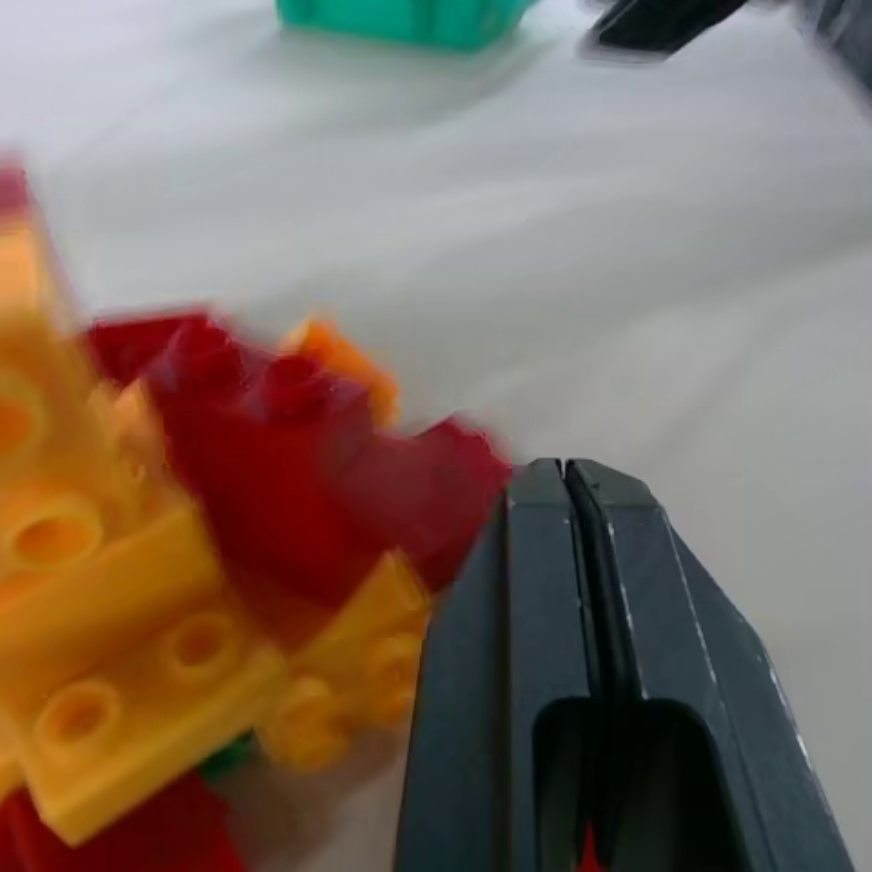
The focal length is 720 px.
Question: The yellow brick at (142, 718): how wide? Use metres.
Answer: Around 0.018 metres.

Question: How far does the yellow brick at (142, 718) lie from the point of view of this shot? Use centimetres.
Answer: Around 9.4 centimetres.

